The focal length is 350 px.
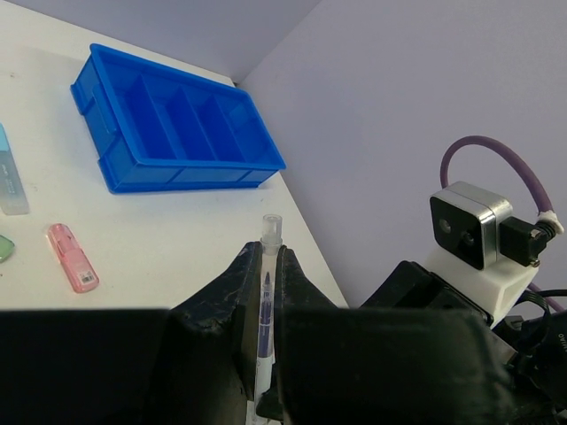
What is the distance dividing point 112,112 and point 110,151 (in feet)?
0.170

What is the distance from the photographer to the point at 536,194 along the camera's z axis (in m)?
0.199

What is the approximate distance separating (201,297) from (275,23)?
2.832 ft

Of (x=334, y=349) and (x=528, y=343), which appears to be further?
(x=528, y=343)

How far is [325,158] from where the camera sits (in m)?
0.836

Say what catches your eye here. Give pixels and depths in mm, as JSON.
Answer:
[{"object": "pink highlighter", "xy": [72, 257], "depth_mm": 387}, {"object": "tray", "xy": [177, 173], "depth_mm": 517}]

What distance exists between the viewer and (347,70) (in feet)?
2.582

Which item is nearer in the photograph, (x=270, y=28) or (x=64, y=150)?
(x=64, y=150)

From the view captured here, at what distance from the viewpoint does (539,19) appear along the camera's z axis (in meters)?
0.594

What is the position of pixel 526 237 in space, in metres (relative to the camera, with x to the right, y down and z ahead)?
(0.127, 0.012, 0.180)

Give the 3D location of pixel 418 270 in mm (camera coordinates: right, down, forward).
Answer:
(83, 34, 212)

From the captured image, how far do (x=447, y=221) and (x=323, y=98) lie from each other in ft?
2.230

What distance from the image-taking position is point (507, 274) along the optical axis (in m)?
0.192

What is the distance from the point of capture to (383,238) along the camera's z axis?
2.550ft

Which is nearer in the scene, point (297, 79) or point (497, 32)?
point (497, 32)

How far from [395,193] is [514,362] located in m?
0.559

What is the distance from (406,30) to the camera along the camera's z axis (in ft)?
2.336

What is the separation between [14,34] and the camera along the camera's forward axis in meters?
0.488
